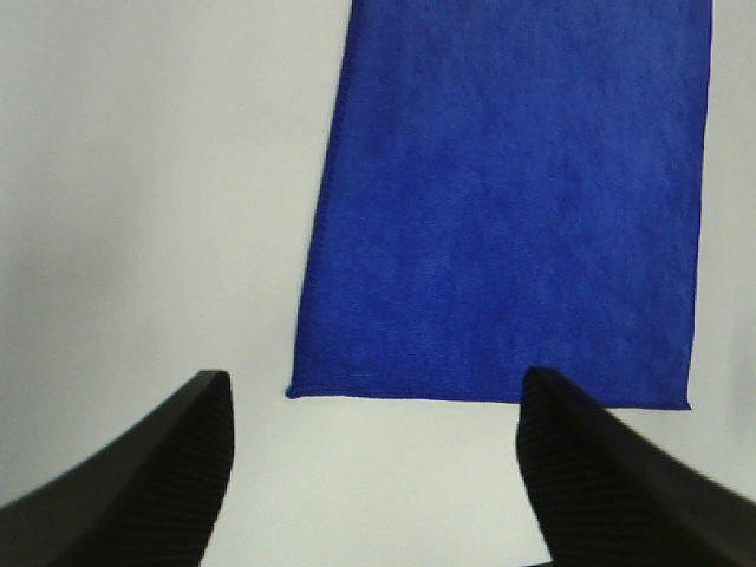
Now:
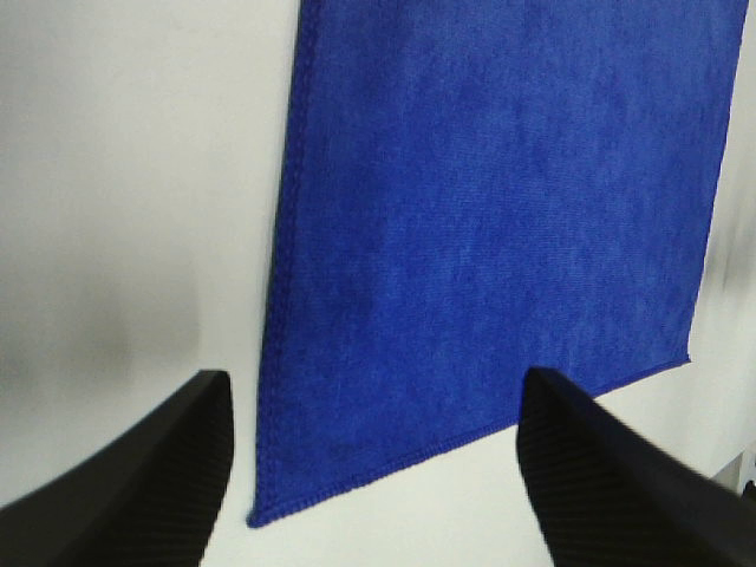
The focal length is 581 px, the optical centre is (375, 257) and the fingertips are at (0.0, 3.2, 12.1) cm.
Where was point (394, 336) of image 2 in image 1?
[390, 302]
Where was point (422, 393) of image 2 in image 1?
[411, 349]
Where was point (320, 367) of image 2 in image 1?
[338, 307]
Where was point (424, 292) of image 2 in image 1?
[413, 279]
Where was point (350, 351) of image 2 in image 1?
[358, 303]
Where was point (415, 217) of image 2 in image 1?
[405, 228]
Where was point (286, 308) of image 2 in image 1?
[317, 263]
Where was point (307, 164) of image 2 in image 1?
[333, 185]
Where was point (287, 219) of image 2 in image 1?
[321, 213]
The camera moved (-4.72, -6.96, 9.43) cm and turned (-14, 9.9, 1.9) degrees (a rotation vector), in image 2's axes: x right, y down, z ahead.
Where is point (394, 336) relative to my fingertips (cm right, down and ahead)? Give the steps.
Match in image 1: (390, 302)
Lens distortion: small
With the camera's turn undone = (390, 302) rotated by (14, -9.9, -1.9) degrees = (287, 160)
Shift in y = 160 - 336 = -176 px
Pixels from centre = 160 - 257 = -97 px
Depth = (focal length * move down - pixels from centre * move ahead) / shift = (581 * (-6.96) - (-97) * 9.43) / (-176) = (-4043.76 - (-914.71)) / (-176) = -3129.05 / (-176) = 17.8 cm
Right of the camera = (x - centre x) * depth / focal length = (394 - 375) * 17.8 / 581 = 0.6 cm
Down from the camera = (y - centre y) * depth / focal length = (336 - 257) * 17.8 / 581 = 2.4 cm
Offset = (right, down, depth) - fingertips = (0.6, 2.4, 17.8) - (0.0, 3.2, 12.1) = (0.6, -0.8, 5.7) cm
Between the fingers? no
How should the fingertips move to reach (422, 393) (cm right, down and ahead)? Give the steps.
Match in image 1: (411, 349)
Lens distortion: small
With the camera's turn undone = (411, 349) rotated by (14, -9.9, -1.9) degrees = (311, 206)
Shift in y = 206 - 393 = -187 px
Pixels from centre = 206 - 257 = -51 px
Depth = (focal length * move down - pixels from centre * move ahead) / shift = (581 * (-6.96) - (-51) * 9.43) / (-187) = (-4043.76 - (-480.93)) / (-187) = -3562.83 / (-187) = 19.1 cm
Right of the camera = (x - centre x) * depth / focal length = (422 - 375) * 19.1 / 581 = 1.5 cm
Down from the camera = (y - centre y) * depth / focal length = (393 - 257) * 19.1 / 581 = 4.5 cm
Offset = (right, down, depth) - fingertips = (1.5, 4.5, 19.1) - (0.0, 3.2, 12.1) = (1.5, 1.3, 7.0) cm
Between the fingers? no
